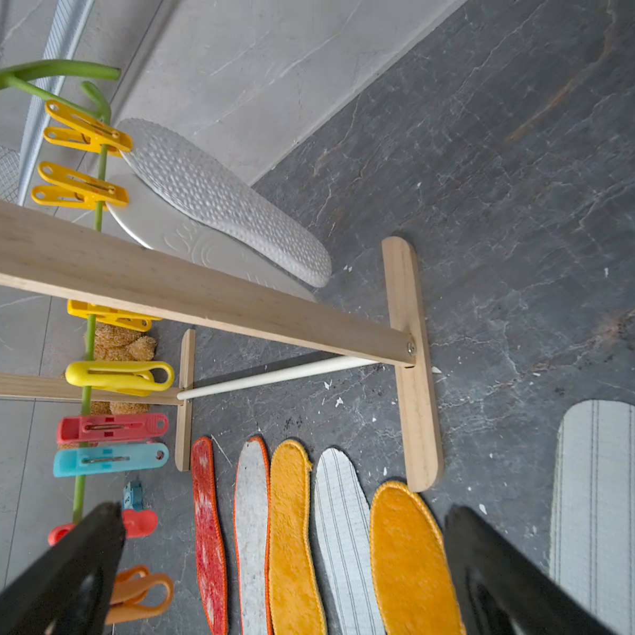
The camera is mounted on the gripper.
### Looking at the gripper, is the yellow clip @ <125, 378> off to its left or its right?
left

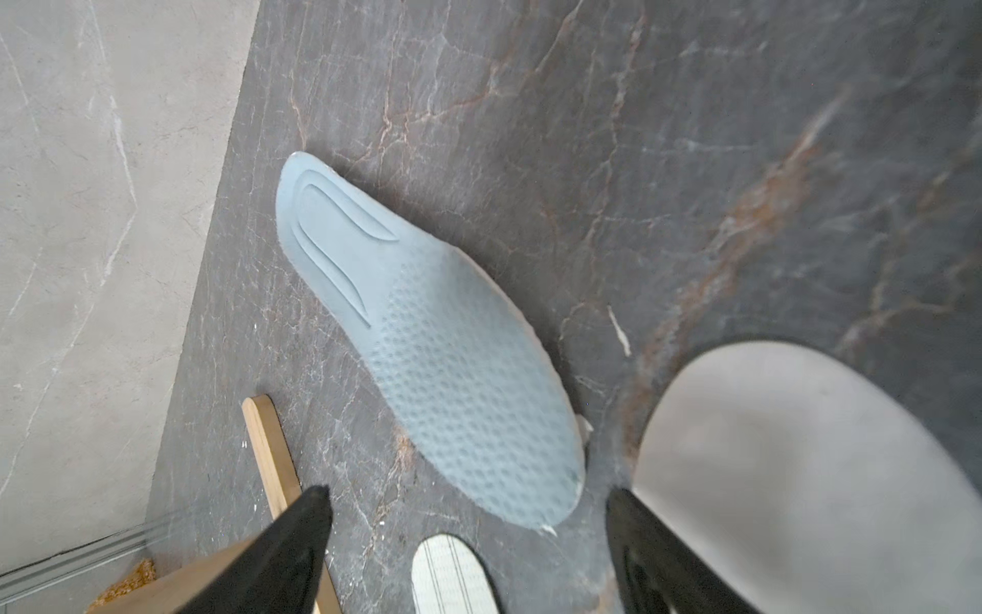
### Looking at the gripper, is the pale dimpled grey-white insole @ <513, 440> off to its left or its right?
right

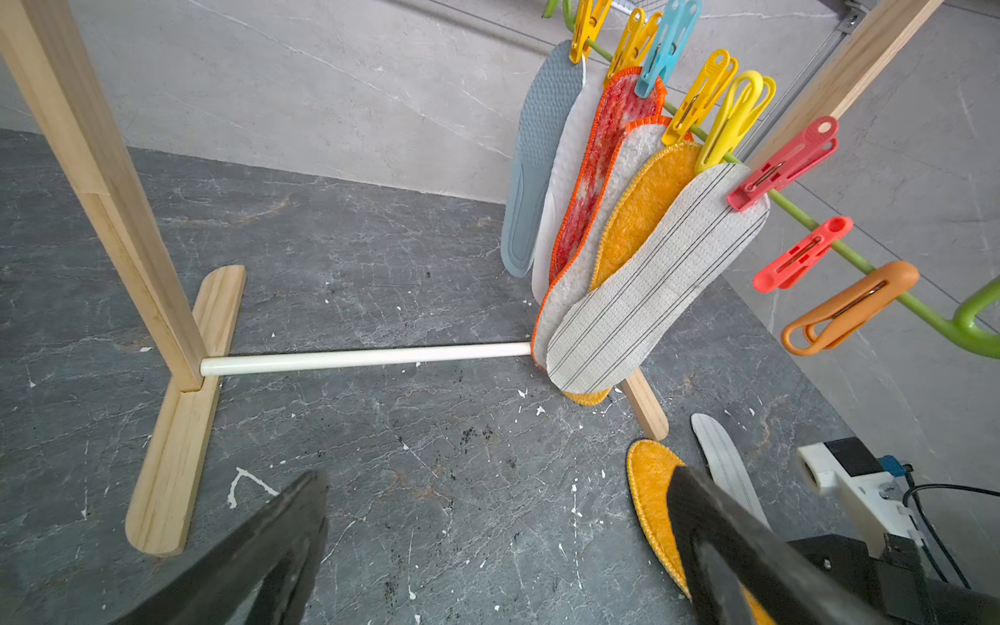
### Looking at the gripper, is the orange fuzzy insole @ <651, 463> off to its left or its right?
right

